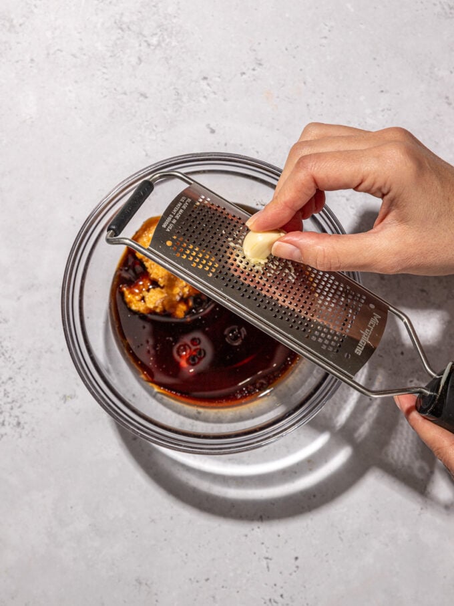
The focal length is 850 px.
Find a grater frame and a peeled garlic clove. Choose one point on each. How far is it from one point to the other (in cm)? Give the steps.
Grater frame: pixel (253, 283), depth ≈ 47.9 cm
Peeled garlic clove: pixel (260, 244), depth ≈ 47.2 cm
Gap in the image plane ≈ 2.2 cm
Depth gap = 47.9 - 47.2 = 0.7 cm
Distance = √(gap in the image plane² + depth gap²) = √(2.2² + 0.7²) = 2.3 cm
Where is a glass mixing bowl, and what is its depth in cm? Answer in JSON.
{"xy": [107, 353], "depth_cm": 52.5}
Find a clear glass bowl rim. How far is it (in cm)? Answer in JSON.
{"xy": [91, 363], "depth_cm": 51.3}
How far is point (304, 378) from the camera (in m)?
0.522
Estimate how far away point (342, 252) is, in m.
0.448
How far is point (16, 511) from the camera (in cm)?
52.4
